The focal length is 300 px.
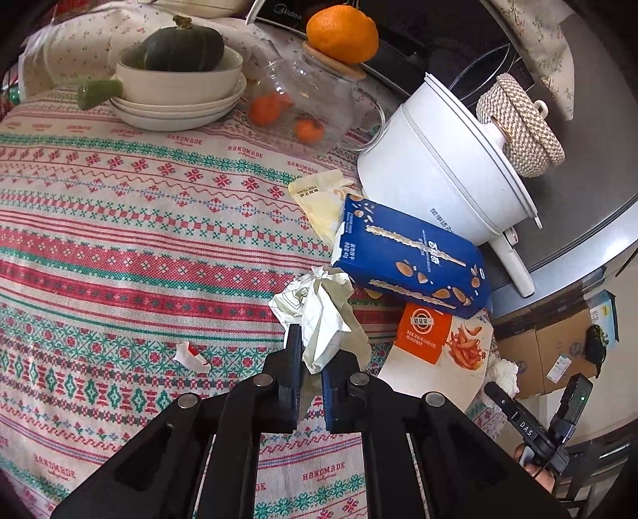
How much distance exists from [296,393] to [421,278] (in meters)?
0.181

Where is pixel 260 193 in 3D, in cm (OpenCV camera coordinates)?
(-5.2, -7.8, 24.3)

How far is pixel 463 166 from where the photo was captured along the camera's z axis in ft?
0.662

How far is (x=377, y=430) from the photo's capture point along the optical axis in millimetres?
50

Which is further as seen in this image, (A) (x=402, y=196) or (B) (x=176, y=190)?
(A) (x=402, y=196)

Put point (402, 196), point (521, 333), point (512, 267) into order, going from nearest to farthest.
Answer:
point (402, 196) < point (512, 267) < point (521, 333)

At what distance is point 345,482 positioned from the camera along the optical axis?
0.517 feet

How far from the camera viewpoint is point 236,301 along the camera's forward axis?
7.43 inches

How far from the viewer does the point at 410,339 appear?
0.711 feet

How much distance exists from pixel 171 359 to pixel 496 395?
1.191 feet

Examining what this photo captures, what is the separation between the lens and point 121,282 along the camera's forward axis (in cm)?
14.4

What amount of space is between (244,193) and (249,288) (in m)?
0.097

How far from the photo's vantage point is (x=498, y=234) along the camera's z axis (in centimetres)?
25.6

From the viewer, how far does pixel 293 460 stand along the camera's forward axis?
0.490 ft

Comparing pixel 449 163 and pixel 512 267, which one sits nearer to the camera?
pixel 449 163

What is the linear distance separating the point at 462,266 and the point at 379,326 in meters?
0.116

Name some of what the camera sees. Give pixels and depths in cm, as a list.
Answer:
- crumpled yellowish wrapper (319, 315): 9.0 cm

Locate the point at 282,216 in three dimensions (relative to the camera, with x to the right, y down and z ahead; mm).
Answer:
(-30, -52, 245)
